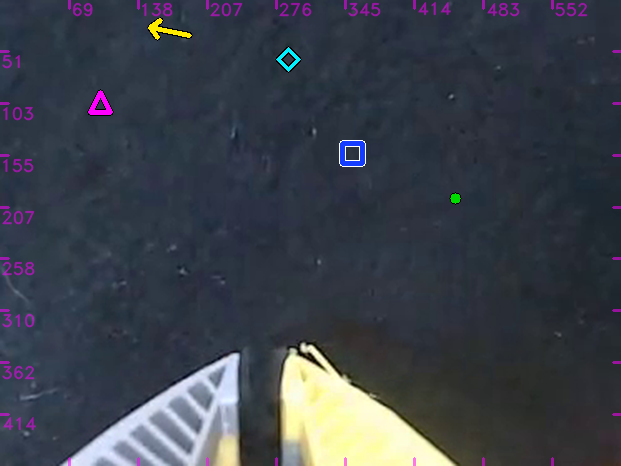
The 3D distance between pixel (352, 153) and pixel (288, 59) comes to 0.8 inches.
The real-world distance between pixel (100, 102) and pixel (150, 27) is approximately 0.6 inches.
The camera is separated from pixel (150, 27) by 5.5 inches.
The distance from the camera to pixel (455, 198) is 5.9 inches.
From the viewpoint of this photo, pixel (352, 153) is 5.7 inches away.
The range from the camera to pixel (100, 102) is 5.4 inches.
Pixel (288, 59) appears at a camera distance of 5.6 inches.
